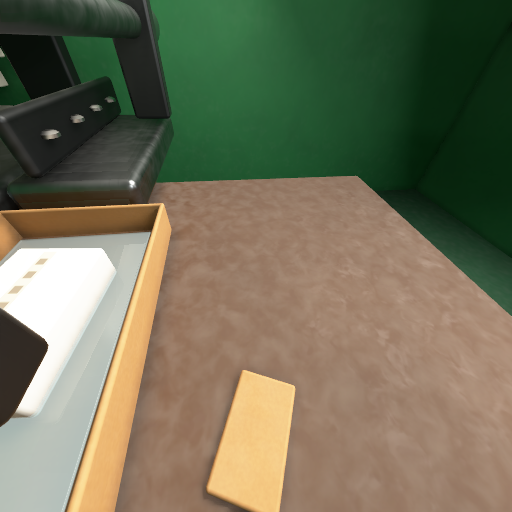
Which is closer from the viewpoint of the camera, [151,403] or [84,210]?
[151,403]

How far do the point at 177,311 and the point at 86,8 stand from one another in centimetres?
67.5

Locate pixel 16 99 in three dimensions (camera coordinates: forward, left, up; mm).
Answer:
(1519, 1661, 1086)

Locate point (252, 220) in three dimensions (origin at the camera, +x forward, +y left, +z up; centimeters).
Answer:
(75.3, 1.2, 12.2)

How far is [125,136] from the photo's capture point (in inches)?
36.10

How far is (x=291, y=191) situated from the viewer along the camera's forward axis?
2.993 ft

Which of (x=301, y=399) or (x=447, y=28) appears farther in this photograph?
(x=447, y=28)

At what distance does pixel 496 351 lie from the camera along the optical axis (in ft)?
1.474

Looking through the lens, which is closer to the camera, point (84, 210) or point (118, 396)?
point (118, 396)

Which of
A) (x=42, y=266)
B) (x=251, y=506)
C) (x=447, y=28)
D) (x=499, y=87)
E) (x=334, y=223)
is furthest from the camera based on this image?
(x=499, y=87)

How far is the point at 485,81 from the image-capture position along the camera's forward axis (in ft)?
5.956

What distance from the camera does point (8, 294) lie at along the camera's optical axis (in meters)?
0.393

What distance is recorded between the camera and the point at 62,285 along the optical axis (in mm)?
411

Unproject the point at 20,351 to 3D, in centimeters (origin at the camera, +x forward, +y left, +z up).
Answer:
(22.4, 24.1, -9.8)

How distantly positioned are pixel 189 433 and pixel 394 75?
253.4 cm

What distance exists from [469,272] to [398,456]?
187.9 cm

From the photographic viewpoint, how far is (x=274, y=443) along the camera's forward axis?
32.5 cm

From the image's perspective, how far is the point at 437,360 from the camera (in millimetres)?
432

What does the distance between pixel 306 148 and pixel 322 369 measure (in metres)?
2.069

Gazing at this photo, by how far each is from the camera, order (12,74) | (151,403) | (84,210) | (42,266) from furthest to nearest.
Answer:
(12,74) → (84,210) → (42,266) → (151,403)

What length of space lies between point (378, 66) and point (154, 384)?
2421 mm

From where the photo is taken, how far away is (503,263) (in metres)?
1.695

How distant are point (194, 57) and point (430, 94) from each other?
196.5cm
